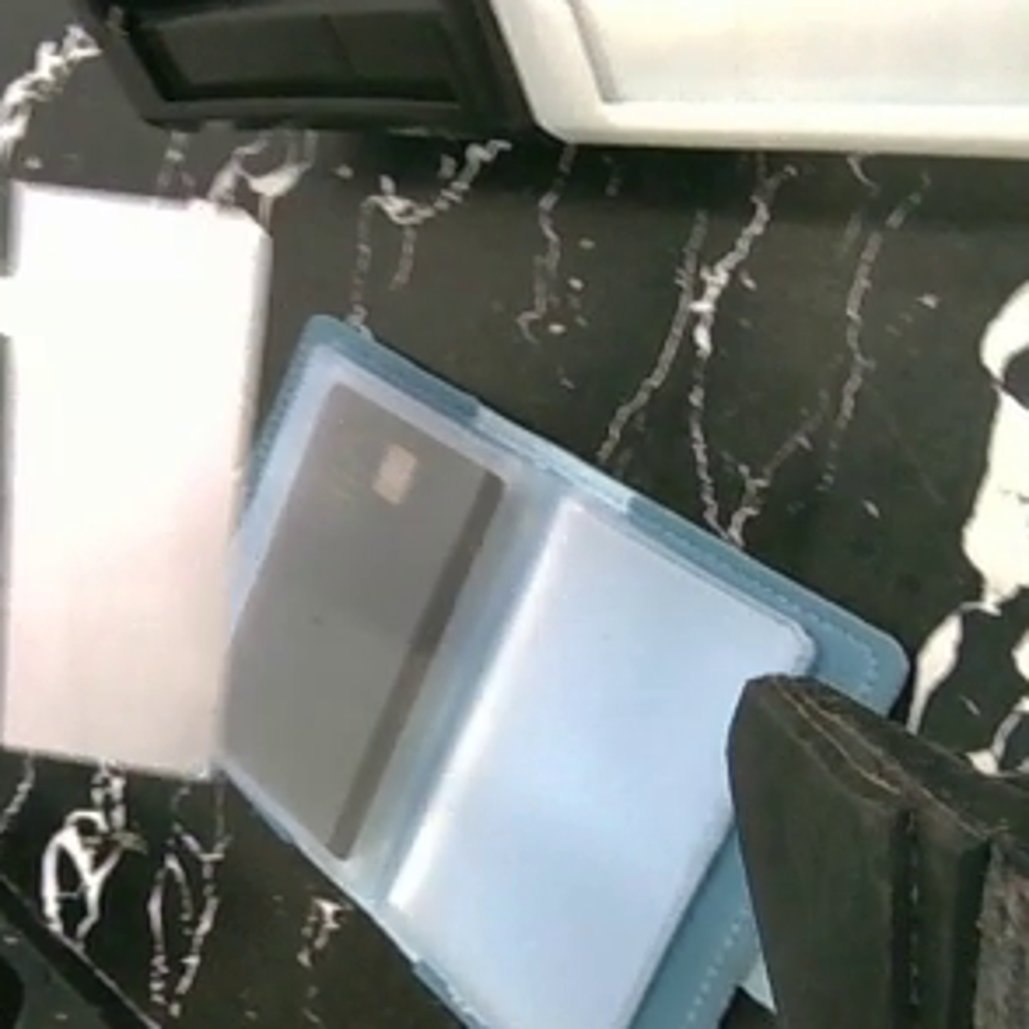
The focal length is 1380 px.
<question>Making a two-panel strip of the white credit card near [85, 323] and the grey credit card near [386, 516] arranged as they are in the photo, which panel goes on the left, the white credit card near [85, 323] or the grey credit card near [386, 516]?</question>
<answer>the white credit card</answer>
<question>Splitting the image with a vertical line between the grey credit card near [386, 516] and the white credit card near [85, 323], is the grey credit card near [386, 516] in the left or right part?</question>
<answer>right</answer>
